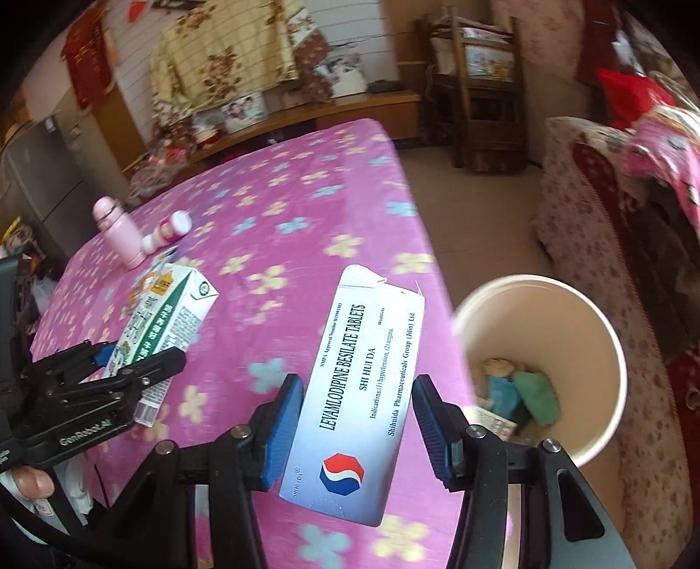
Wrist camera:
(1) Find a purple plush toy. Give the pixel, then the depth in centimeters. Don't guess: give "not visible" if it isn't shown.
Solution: not visible
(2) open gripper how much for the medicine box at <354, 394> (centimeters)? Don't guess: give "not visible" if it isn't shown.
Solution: about 4.3 cm
